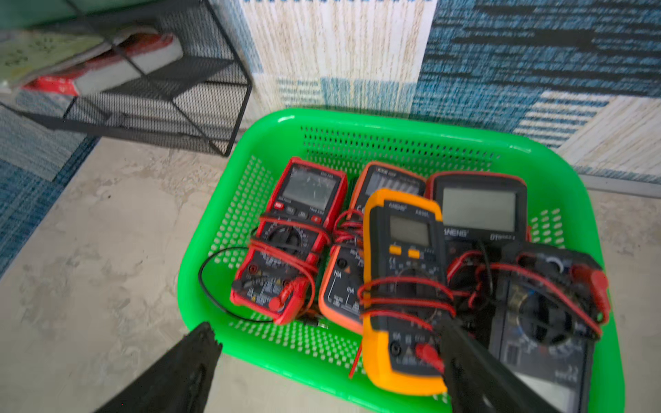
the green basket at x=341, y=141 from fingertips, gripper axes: right by 2cm, up by 2cm, forward by 26cm
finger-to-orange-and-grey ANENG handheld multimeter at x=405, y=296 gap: 10cm
